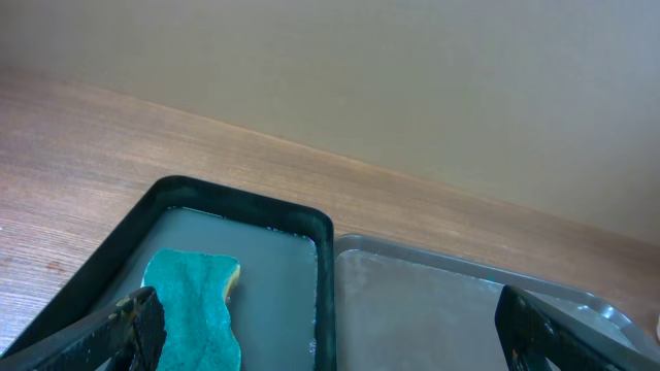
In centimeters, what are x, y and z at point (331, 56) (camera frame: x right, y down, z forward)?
(0.2, -21.6, 55.5)

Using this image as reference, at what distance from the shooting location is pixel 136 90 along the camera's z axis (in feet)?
1.911

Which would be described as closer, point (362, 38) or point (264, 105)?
point (362, 38)

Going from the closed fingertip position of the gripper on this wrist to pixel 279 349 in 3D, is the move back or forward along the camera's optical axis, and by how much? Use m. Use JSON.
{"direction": "forward", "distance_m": 0.167}

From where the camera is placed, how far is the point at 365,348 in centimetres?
28.8

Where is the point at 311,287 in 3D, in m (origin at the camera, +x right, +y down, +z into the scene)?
(-0.018, 0.100, 0.330)

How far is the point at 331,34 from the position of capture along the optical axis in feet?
1.768

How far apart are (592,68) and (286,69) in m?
0.519

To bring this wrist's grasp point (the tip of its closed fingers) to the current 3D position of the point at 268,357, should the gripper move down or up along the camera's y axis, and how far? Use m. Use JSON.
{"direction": "down", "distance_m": 0.097}

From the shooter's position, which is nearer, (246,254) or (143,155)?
(246,254)

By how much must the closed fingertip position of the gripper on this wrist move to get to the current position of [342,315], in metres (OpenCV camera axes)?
(0.013, 0.087, 0.216)

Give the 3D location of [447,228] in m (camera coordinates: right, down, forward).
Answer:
(0.181, 0.066, 0.518)

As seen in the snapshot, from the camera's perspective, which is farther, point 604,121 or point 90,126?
point 604,121

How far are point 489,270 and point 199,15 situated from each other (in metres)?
0.569

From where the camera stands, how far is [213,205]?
1.211 ft

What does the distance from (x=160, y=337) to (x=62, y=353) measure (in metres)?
0.037

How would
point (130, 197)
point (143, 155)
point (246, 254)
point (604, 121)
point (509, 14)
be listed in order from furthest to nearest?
point (604, 121) → point (509, 14) → point (143, 155) → point (130, 197) → point (246, 254)

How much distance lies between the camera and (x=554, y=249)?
1.858ft

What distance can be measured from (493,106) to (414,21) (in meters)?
0.209

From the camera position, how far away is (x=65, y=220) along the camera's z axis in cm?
31.2

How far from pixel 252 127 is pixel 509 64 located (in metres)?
0.460

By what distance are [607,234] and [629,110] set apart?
0.270 m

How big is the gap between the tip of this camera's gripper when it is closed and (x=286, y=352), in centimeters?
19.6

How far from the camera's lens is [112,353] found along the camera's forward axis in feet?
0.248

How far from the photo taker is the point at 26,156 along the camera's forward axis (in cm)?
37.1

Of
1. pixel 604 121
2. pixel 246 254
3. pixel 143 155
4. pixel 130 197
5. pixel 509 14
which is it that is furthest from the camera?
pixel 604 121

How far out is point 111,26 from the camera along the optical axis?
1.752ft
